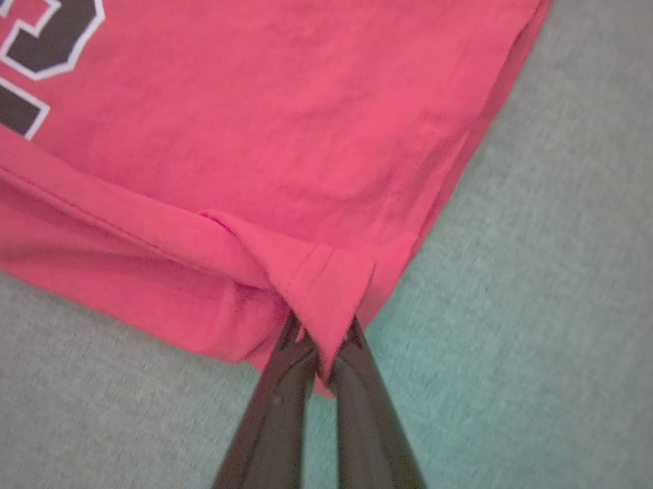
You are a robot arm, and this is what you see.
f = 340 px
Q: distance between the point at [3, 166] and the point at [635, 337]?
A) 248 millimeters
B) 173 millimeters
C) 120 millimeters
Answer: A) 248 millimeters
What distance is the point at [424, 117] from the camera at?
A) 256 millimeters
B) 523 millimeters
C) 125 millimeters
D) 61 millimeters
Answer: C) 125 millimeters
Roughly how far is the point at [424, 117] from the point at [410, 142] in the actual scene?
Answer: 10 millimeters
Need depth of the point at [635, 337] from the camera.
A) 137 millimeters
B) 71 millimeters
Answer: A) 137 millimeters
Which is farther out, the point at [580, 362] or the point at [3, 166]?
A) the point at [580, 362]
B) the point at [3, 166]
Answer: A) the point at [580, 362]
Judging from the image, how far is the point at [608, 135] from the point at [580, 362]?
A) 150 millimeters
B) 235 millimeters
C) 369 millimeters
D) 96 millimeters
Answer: D) 96 millimeters
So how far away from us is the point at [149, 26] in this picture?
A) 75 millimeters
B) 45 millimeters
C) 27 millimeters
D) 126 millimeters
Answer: D) 126 millimeters
